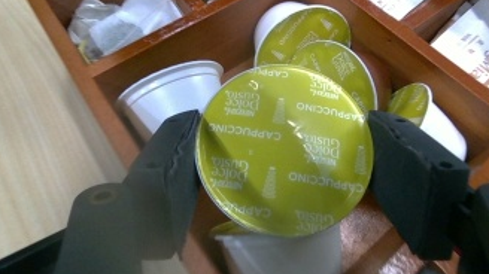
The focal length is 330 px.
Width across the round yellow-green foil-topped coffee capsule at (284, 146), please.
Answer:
Approx. 4.8 centimeters.
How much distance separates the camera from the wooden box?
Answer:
Approx. 16.3 centimeters.
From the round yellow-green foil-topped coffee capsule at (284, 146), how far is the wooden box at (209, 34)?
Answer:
Approx. 9.6 centimeters.
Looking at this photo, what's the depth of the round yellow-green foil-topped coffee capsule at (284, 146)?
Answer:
Approx. 8.6 centimeters.
